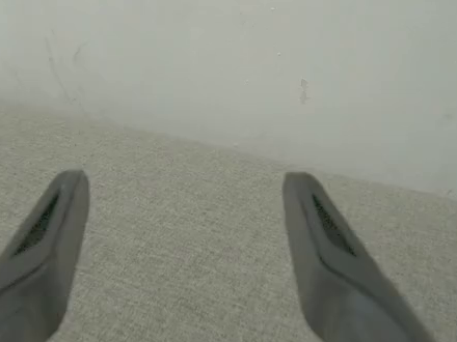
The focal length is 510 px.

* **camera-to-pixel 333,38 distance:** 38.1 cm.
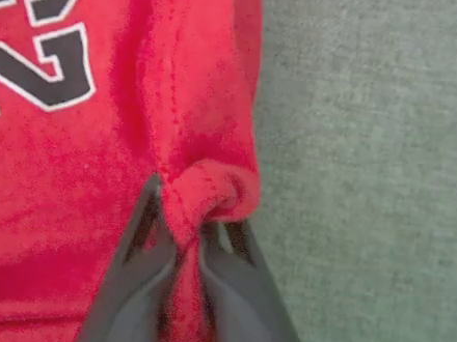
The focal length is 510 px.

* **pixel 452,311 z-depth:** 10.8 cm.
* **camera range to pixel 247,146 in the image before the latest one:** 46.2 cm.
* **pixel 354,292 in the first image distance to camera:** 7.9 cm.
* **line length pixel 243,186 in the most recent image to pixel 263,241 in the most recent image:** 1.6 cm.
